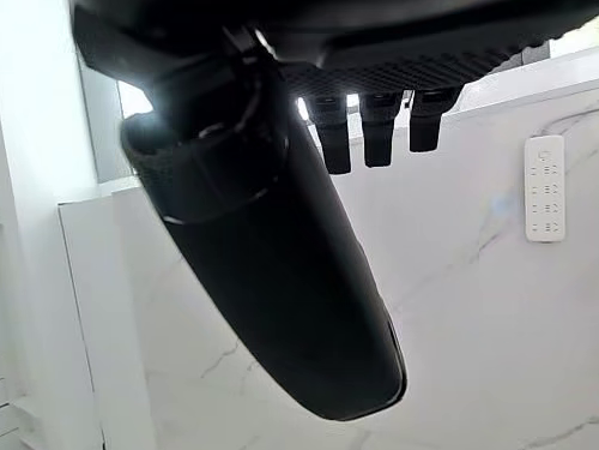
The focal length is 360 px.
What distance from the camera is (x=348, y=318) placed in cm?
7.5

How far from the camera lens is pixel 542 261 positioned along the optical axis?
0.713 meters

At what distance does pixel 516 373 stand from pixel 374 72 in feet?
2.987

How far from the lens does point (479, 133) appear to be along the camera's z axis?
30.13 inches

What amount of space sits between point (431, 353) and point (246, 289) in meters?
0.928

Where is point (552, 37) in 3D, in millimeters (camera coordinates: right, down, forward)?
(38, -28, 50)

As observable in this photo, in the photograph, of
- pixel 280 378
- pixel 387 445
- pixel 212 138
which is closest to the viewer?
pixel 212 138

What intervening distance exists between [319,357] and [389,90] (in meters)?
0.057

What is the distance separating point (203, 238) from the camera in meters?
0.063

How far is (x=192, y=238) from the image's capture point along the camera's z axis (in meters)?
0.064

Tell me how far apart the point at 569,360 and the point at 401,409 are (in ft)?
1.394

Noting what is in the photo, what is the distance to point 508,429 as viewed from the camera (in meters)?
0.783

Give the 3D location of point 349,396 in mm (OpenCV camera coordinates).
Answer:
(12, 40, 83)

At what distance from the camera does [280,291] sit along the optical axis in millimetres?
69

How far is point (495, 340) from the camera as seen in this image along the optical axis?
0.784m

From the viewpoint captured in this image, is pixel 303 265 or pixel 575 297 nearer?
pixel 303 265

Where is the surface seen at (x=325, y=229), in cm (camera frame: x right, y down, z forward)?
(0.5, 0.1, 6.9)

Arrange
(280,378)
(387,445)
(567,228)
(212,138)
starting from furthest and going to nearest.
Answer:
1. (387,445)
2. (567,228)
3. (280,378)
4. (212,138)

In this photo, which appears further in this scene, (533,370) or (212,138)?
(533,370)

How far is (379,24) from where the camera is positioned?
4.8 cm

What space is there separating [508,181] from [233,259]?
2.696 feet

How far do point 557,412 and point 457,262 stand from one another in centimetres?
36.1

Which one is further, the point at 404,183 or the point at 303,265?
the point at 404,183
